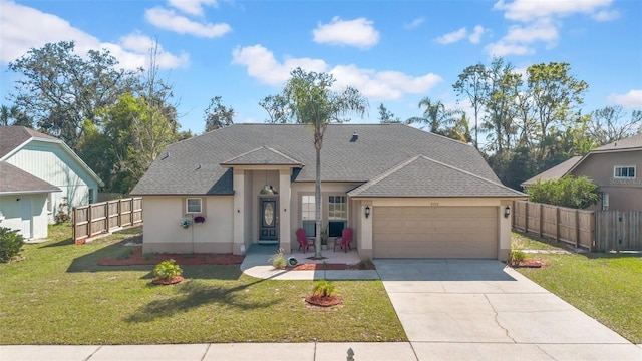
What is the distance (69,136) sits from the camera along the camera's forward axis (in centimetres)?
4078

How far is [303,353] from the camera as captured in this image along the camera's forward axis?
21.3 ft

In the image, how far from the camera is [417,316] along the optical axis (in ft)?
26.9

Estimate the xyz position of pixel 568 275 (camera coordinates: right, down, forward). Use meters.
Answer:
(7.62, 2.92, 11.38)

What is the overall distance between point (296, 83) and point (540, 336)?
9.69m

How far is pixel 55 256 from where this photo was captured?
14.0 meters

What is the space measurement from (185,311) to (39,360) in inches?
106

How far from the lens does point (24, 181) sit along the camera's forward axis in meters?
18.0

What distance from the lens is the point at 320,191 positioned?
13633 millimetres

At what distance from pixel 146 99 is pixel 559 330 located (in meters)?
28.5

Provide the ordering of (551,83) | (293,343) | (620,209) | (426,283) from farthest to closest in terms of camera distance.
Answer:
(551,83) → (620,209) → (426,283) → (293,343)

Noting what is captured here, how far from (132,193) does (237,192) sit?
3.84 metres

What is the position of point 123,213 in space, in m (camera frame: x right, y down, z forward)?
(-10.84, 1.79, 20.30)

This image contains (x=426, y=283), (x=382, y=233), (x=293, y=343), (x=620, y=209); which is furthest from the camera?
(x=620, y=209)

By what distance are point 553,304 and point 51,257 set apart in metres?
16.5

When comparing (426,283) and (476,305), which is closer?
(476,305)

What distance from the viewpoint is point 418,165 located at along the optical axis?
47.7 ft

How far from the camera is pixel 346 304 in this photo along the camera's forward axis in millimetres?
8773

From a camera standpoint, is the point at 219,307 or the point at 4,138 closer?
the point at 219,307

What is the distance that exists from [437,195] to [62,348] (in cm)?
1092

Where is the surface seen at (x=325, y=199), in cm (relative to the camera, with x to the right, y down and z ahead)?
(19, 76, 1520)

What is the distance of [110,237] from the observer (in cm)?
1759

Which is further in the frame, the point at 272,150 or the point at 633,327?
the point at 272,150
